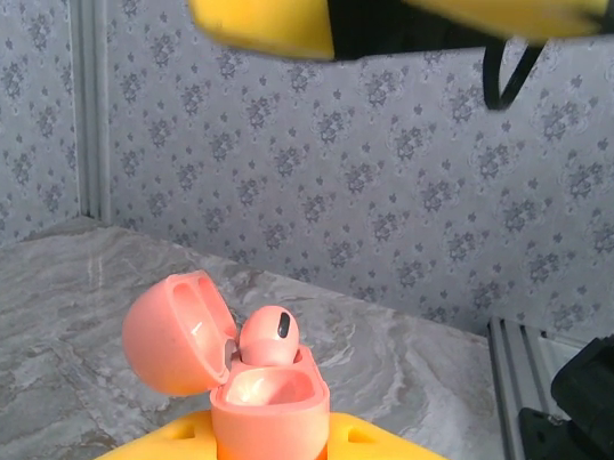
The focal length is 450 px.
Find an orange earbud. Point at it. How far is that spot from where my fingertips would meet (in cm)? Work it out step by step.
Where the fingertips would meet: pixel (266, 440), depth ≈ 9.3 cm
Orange earbud: pixel (271, 331), depth ≈ 9.0 cm
Forward = object depth - fingertip depth = 9.0 - 9.3 = -0.3 cm
Right of the fingertips ≈ 0.1 cm
Down from the fingertips ≈ -2.3 cm
Total distance = √(forward² + right² + down²) = √((-0.3)² + 0.1² + (-2.3)²) = 2.3 cm
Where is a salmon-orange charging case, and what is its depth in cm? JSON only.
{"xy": [182, 339], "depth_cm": 8.0}
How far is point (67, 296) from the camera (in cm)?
58.3
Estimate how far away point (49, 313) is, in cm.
54.5
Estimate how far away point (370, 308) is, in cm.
66.9
